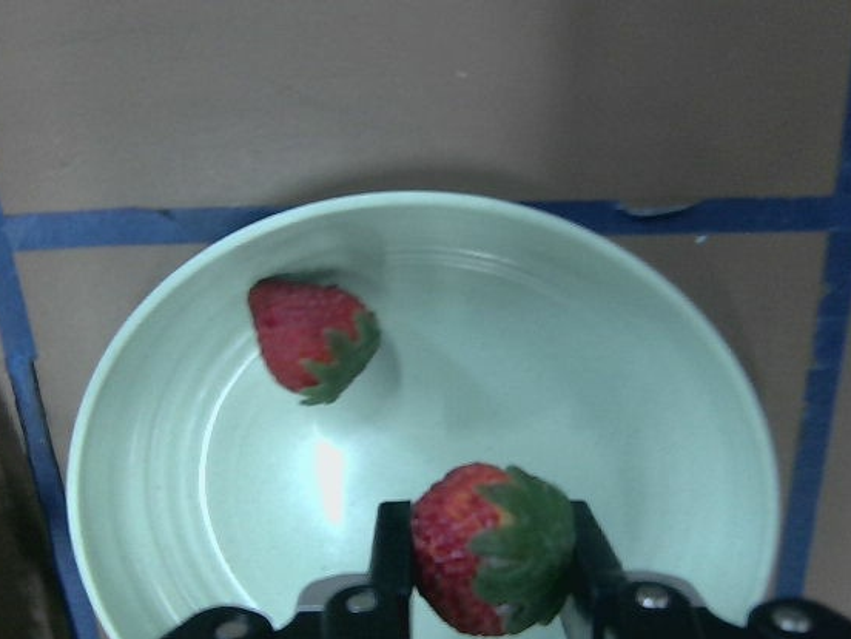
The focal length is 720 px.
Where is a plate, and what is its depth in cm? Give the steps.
Pixel: (540, 354)
Edge pixels: (74, 435), (753, 394)
Size in the image = √((753 - 74)² + (435 - 394)²) = 680 px
Actual size ≈ 17.8 cm
Distance = focal length · actual size / size in the image = 720 · 17.8 / 680 = 18.8 cm
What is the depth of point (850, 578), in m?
0.24
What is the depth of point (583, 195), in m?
0.20
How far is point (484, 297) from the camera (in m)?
0.20
